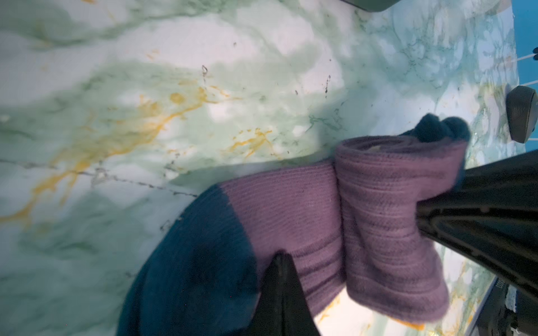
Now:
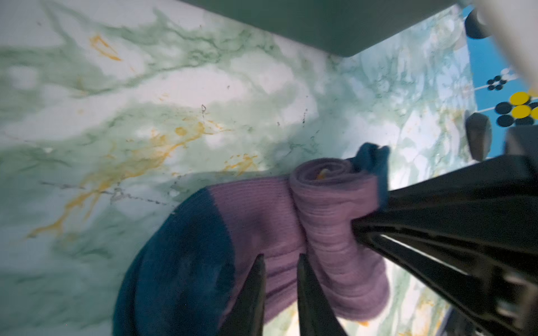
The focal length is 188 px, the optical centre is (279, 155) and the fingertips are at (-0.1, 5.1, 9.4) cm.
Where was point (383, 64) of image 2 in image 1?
[418, 24]
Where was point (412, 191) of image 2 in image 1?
[495, 169]
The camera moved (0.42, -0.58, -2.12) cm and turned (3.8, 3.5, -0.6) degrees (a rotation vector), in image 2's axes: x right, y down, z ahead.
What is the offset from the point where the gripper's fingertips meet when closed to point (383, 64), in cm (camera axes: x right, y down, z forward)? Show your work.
Match in image 1: (418, 24)
Lens distortion: small
Without the rotation = (418, 24) rotated by (-3.8, -3.5, 0.6) degrees = (397, 48)
Parallax in y = 48 - 64 = -16 px
Pixels from centre = 48 - 155 = -107 px
Depth = (focal length × move down - pixels from centre × move ahead) / parallax = (188 × (-0.58) - (-107) × (-2.12)) / (-16) = (-109.04 - 226.84) / (-16) = -335.88 / (-16) = 21.0 cm
Right of the camera ≈ 11.5 cm
Down from the camera ≈ -9.5 cm
Offset = (right, down, depth) - fingertips = (11.5, -9.5, 21.0) - (-0.1, 5.1, 9.4) = (11.6, -14.6, 11.6) cm
Between the fingers? no
